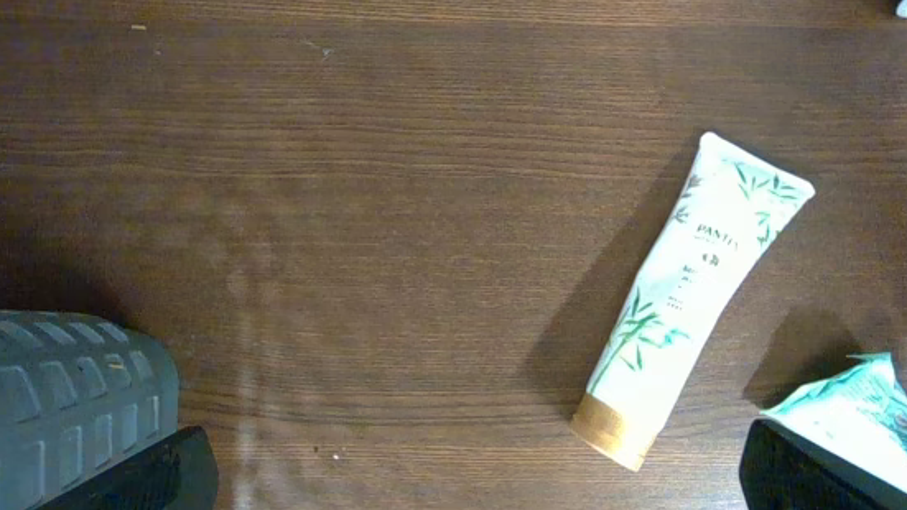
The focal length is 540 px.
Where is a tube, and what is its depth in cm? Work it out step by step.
Position in the image: (741, 198)
Edges: (609, 456), (760, 160)
Apparent size = sqrt((760 - 609)**2 + (456 - 160)**2) = 332 px
Physical size ~ 21.1 cm
Distance = focal length * physical size / apparent size = 540 * 21.1 / 332 = 34.3 cm
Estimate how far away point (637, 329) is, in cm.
32.1
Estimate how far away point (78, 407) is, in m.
0.235
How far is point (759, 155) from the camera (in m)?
0.359
